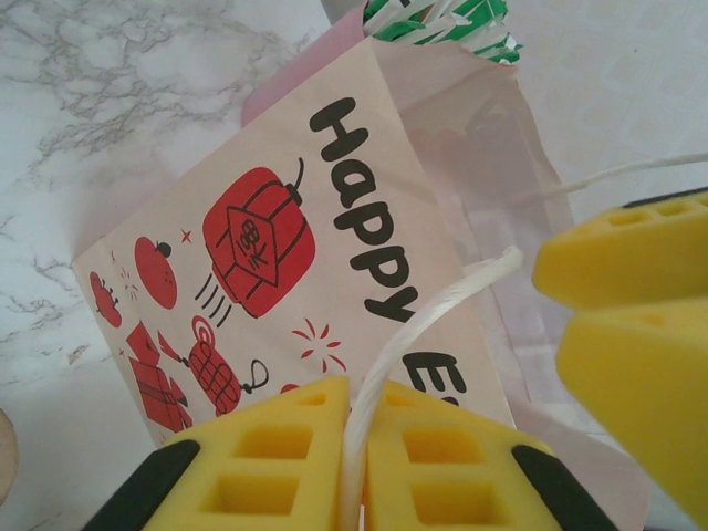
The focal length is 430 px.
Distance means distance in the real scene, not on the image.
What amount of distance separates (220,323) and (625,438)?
0.471 ft

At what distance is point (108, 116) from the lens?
1.051ft

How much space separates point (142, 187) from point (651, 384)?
33.9 cm

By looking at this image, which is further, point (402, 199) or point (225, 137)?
point (225, 137)

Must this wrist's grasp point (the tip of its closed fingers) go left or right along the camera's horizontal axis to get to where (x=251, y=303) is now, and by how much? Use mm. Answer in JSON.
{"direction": "left", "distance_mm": 38}

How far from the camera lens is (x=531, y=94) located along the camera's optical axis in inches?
20.09

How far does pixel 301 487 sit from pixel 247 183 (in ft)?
0.36

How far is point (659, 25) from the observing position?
421 mm

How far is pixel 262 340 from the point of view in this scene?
161 millimetres

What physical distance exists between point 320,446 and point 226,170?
0.11 metres

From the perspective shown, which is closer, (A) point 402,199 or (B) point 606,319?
(B) point 606,319

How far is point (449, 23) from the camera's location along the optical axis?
261 millimetres

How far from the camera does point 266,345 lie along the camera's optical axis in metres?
0.16

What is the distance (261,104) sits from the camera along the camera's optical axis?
1.286 ft

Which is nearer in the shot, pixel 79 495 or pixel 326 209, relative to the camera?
pixel 326 209

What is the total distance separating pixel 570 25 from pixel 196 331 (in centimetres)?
49.8

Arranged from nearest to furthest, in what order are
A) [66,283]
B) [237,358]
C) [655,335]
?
[655,335] < [237,358] < [66,283]

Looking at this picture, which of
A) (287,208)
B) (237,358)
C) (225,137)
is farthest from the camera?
(225,137)

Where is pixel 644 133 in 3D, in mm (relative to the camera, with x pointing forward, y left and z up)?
(460, -313, 140)

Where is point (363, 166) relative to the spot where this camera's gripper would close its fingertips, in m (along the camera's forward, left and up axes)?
(0.022, -0.002, 0.056)

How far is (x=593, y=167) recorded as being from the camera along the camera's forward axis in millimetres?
500

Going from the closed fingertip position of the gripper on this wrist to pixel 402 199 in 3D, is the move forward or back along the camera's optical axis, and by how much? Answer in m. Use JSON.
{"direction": "forward", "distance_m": 0.021}

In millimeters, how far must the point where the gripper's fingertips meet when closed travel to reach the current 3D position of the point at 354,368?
42

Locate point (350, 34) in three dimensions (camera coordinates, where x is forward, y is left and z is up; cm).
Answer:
(31.0, 0.2, 16.5)

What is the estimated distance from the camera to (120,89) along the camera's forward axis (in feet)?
1.08

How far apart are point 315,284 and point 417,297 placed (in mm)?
35

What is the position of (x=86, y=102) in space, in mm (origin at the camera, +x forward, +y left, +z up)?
(311, 193, 117)
